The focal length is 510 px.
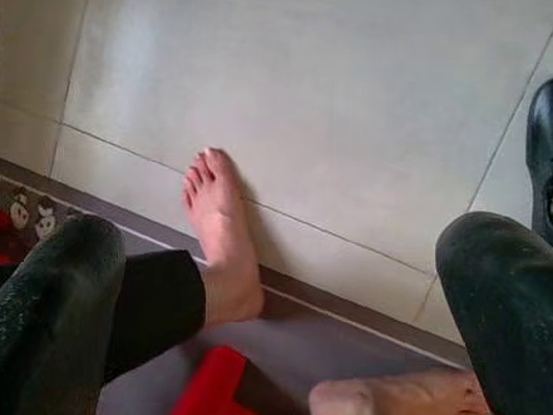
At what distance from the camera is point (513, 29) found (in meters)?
0.588

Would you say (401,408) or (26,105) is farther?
(26,105)

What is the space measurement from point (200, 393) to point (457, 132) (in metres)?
0.453

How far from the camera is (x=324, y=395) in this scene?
655 mm

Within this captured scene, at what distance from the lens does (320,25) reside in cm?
63.9

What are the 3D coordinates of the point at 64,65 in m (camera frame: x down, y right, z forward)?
(-0.215, -0.321, 0.755)

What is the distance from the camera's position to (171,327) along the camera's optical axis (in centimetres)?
49.5

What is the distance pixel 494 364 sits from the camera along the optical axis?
0.268ft

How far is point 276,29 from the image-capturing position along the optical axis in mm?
656

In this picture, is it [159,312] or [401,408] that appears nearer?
[159,312]

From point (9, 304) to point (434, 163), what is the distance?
617mm

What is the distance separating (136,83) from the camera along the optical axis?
2.382ft

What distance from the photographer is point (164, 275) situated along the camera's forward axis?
1.664 feet

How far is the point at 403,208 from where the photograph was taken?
65.4cm

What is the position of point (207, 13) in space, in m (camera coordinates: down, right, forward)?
(-0.259, -0.093, 0.678)

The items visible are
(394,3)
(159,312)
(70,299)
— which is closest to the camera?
(70,299)

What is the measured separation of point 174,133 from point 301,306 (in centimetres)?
30.4

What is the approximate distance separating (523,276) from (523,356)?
0.011 m

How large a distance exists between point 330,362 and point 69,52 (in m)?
0.594

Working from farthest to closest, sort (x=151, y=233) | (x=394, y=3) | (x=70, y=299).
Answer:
(x=151, y=233)
(x=394, y=3)
(x=70, y=299)

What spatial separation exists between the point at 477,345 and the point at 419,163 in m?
0.575

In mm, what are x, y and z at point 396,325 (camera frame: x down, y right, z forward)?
(156, 158, 678)

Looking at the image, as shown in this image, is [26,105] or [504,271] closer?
[504,271]
